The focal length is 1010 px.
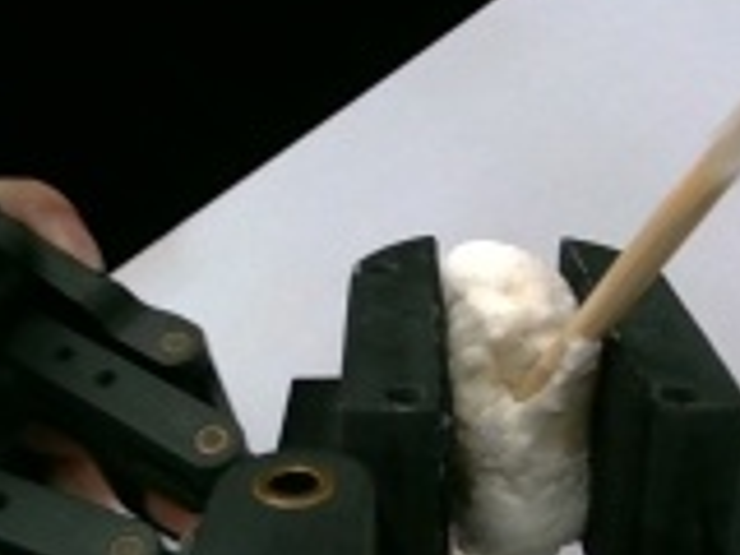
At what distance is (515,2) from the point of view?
0.47 metres

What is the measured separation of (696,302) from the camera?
257mm

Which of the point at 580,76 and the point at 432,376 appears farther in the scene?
the point at 580,76

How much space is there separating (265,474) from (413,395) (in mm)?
14

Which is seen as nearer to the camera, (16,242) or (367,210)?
(16,242)

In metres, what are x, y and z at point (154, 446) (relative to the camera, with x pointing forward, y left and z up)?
(0.166, 0.035, -0.028)

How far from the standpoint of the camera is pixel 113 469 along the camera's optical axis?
0.18m

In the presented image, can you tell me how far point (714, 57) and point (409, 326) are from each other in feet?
0.93

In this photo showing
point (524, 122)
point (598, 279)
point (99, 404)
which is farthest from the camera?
point (524, 122)

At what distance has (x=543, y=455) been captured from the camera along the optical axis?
89 millimetres

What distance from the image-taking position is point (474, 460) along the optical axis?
0.09 m

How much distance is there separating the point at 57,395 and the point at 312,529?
11.5cm

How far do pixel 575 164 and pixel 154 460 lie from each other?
0.694 feet

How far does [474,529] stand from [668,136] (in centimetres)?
25.3

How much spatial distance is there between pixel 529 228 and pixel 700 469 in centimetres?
25.4

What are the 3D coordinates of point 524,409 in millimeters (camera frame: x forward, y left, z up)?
(90, -14, -12)

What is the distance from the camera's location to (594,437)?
0.296ft

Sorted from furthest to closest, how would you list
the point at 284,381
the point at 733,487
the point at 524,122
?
the point at 524,122 → the point at 284,381 → the point at 733,487

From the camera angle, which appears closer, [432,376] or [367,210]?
[432,376]

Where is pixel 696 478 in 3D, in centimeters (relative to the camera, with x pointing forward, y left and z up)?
(7.5, -2.5, -1.5)

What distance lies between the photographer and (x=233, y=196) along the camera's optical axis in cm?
49.4

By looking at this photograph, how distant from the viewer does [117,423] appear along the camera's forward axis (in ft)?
0.55

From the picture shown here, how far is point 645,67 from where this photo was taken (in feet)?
1.18
